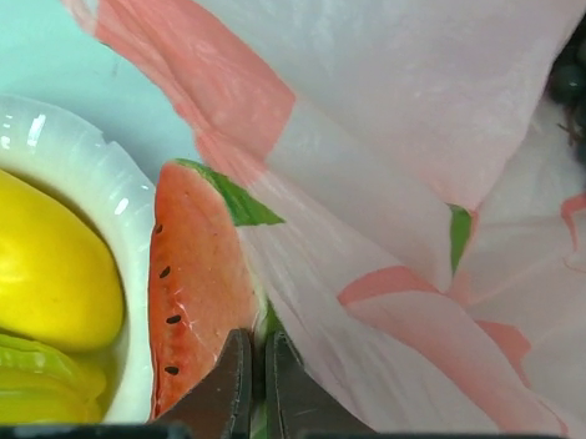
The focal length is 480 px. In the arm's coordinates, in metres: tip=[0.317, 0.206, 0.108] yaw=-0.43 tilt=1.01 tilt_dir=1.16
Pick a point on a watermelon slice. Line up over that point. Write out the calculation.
Watermelon slice: pixel (191, 296)
Spot straight below the gripper: (251, 332)
Error right in the picture ≈ -0.020 m
Error up in the picture ≈ 0.013 m
Picture right, in the arm's axes = (cos(yaw), sin(yaw)) = (cos(-0.43), sin(-0.43)) = (0.909, -0.417)
Picture up, in the arm's axes = (-sin(yaw), cos(yaw)) = (0.417, 0.909)
Move = error right · picture right + error up · picture up = -0.020 · (0.909, -0.417) + 0.013 · (0.417, 0.909) = (-0.013, 0.020) m
Target = tip + move = (0.317, 0.206) + (-0.013, 0.020) = (0.304, 0.226) m
Distance to move = √((-0.013)² + 0.020²) = 0.024 m
Lined up to begin with (within 0.02 m)? 0.024 ≥ 0.02, so no
